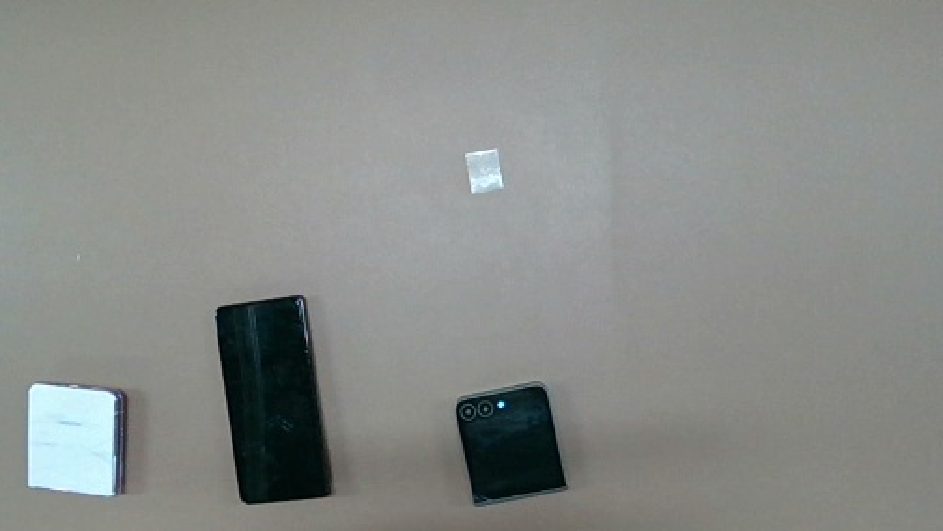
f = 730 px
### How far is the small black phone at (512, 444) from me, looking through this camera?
54.8 cm

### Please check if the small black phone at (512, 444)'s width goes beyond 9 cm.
Nope

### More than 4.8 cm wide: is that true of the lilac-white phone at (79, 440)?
Yep

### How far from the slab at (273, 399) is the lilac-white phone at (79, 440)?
16.0 cm

